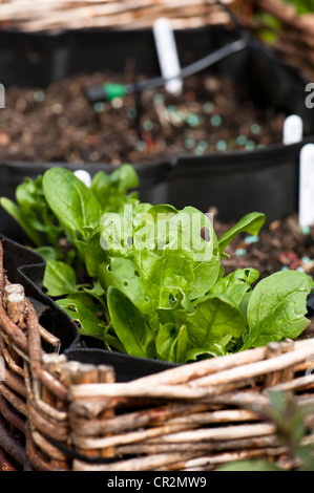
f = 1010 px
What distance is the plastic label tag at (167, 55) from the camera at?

1.22 m

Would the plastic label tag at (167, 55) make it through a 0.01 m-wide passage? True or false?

false

